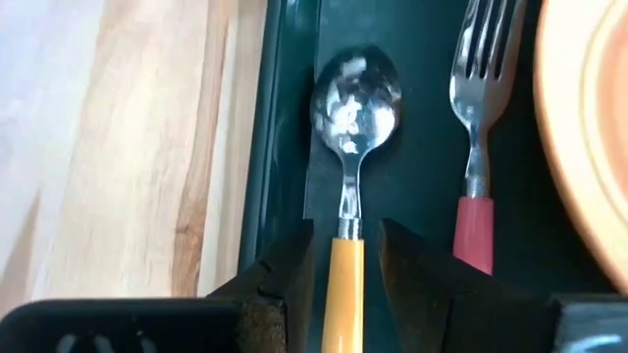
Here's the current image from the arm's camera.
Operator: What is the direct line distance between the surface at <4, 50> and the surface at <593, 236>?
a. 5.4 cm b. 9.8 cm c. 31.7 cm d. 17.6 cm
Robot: c. 31.7 cm
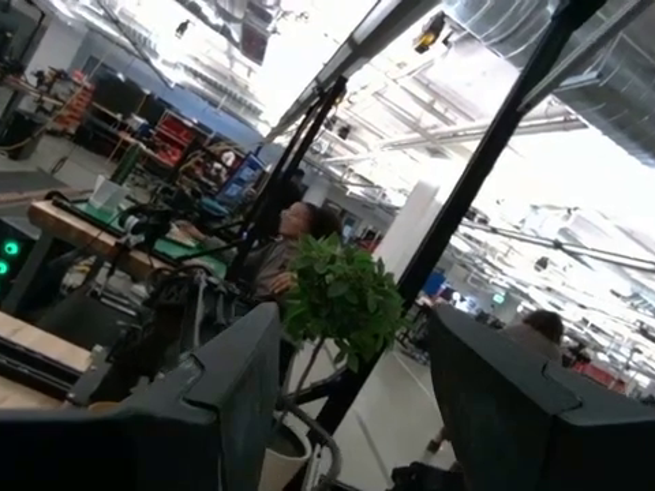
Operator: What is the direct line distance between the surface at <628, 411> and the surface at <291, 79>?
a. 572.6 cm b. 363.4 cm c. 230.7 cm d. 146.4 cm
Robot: a. 572.6 cm
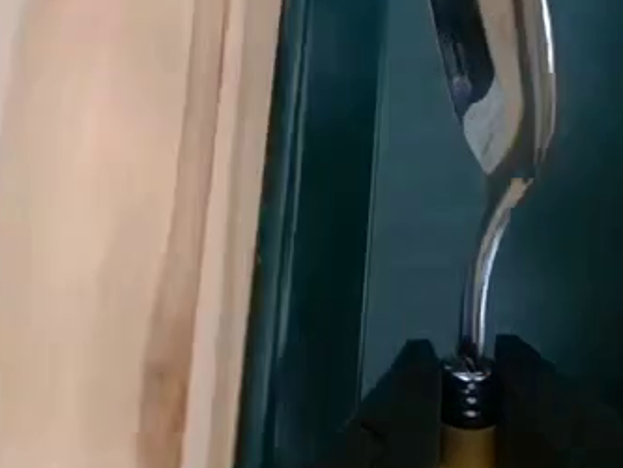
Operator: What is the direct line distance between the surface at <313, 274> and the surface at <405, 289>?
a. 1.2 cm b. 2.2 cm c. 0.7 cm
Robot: b. 2.2 cm
